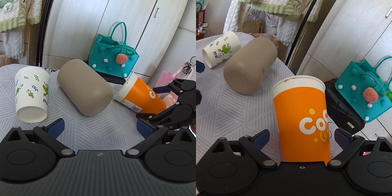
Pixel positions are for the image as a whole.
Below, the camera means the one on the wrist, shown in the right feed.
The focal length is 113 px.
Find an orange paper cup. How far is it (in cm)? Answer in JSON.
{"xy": [302, 119], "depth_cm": 13.0}
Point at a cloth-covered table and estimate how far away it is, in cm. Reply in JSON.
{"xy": [224, 114], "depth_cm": 15.3}
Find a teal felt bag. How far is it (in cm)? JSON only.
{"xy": [361, 95], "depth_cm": 49.4}
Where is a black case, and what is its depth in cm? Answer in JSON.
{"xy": [342, 108], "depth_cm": 57.9}
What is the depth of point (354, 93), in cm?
52.0
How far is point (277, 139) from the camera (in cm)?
16.9
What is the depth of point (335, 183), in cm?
4.1
